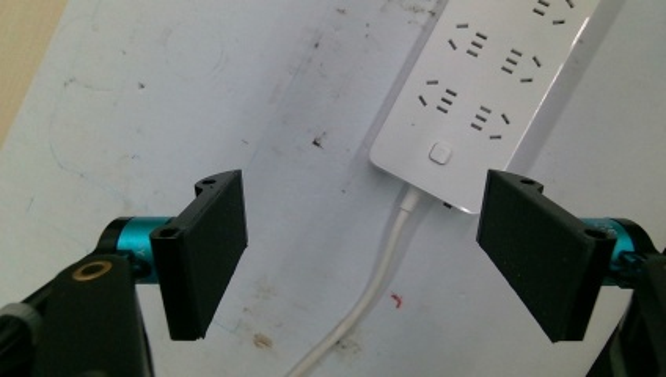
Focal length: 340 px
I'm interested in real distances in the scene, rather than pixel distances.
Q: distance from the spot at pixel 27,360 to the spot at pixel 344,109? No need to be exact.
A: 23 centimetres
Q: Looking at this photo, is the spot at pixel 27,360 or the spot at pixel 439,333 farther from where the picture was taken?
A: The spot at pixel 439,333
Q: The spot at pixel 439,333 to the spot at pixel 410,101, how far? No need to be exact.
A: 17 centimetres
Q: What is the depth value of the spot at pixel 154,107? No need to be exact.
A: 28 centimetres
